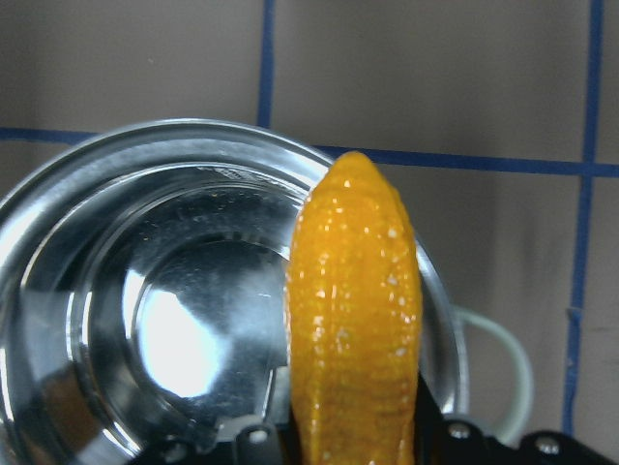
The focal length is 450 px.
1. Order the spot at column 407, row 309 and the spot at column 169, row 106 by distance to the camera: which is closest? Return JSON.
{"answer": "spot at column 407, row 309"}
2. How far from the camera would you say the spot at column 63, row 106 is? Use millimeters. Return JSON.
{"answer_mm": 326}
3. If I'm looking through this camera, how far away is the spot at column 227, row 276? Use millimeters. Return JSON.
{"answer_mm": 301}
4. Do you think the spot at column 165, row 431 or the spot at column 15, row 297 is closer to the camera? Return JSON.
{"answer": "spot at column 15, row 297"}
